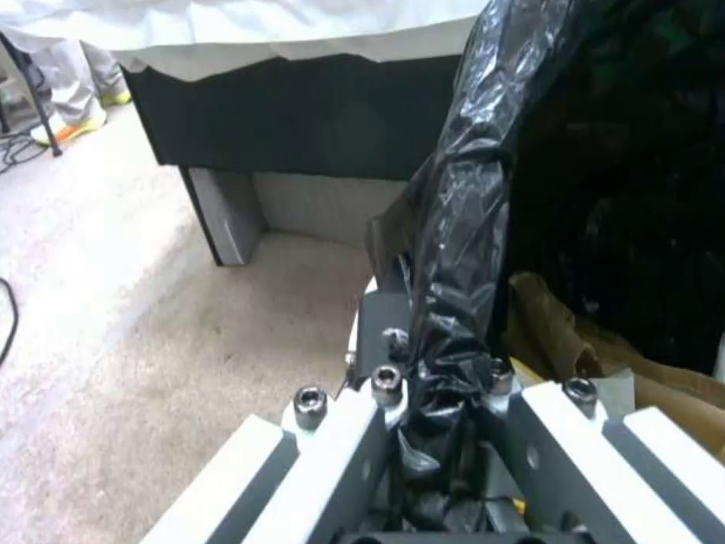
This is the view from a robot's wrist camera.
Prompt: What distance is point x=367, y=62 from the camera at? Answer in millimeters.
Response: 418 millimeters

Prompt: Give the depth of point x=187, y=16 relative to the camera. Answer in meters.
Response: 0.394 meters

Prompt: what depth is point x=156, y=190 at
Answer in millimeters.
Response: 1083 millimeters

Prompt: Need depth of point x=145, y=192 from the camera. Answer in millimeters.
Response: 1088 millimeters

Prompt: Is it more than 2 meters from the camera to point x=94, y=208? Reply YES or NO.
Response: NO

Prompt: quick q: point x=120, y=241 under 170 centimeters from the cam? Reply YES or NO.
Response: YES

